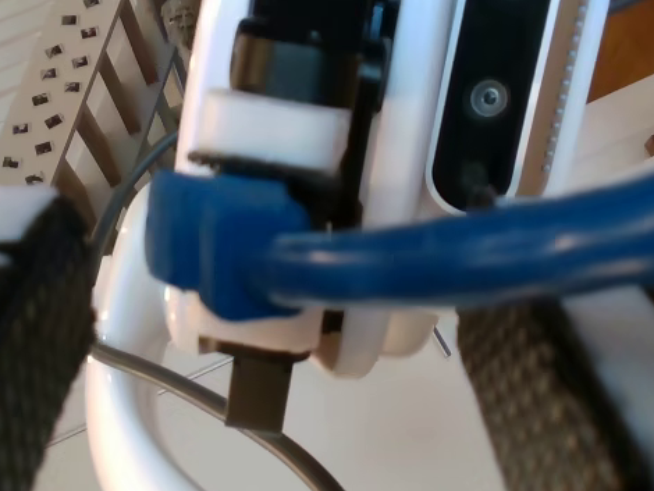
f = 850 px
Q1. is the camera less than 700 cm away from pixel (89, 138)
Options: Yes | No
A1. Yes

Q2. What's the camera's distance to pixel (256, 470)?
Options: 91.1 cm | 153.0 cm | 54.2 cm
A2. 153.0 cm

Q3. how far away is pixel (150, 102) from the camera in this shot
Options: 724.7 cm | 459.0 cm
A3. 459.0 cm

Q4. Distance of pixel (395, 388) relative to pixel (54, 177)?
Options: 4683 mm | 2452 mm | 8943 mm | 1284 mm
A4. 2452 mm

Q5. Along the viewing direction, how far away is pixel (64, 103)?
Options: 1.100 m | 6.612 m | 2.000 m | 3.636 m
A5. 3.636 m

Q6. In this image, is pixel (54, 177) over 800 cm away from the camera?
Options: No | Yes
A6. No

